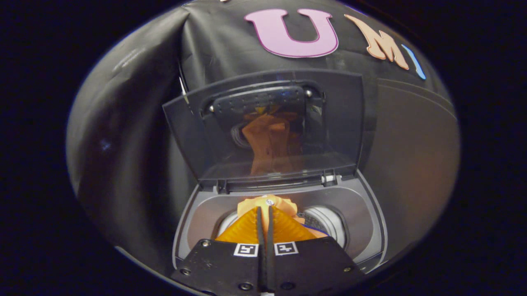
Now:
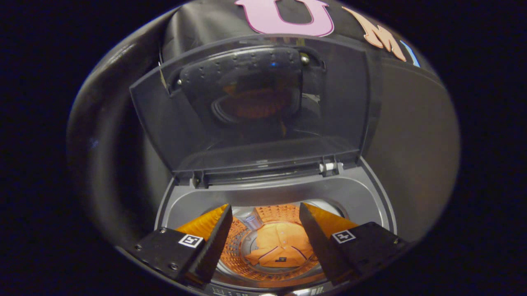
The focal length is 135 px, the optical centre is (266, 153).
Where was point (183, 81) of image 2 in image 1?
[215, 110]
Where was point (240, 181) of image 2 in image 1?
[256, 188]
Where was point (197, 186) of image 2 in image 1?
[219, 192]
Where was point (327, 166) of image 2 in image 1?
[328, 178]
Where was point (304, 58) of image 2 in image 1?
[308, 92]
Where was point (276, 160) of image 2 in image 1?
[286, 172]
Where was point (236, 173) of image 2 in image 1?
[253, 182]
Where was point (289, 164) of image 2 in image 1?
[297, 176]
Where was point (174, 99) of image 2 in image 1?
[205, 121]
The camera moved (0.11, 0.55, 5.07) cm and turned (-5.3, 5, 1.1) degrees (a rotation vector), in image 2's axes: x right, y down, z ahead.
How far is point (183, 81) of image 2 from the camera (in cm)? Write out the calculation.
Same point in image 1: (215, 110)
Lens distortion: too large to triangulate
Depth ≈ 10.9 cm
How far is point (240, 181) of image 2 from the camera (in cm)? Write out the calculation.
Same point in image 1: (256, 188)
Lens distortion: too large to triangulate
Depth ≈ 21.3 cm
